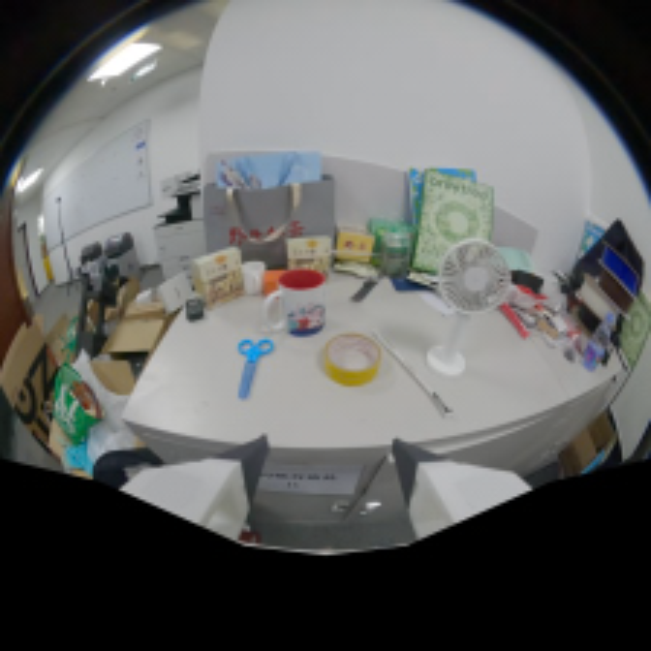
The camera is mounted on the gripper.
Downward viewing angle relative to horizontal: 37 deg
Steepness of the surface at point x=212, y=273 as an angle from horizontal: 90 deg
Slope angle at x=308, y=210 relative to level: 89 deg
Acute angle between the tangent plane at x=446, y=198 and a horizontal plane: 66 deg
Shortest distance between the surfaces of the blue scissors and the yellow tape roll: 9.2 cm
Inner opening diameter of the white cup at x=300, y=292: 7.3 cm
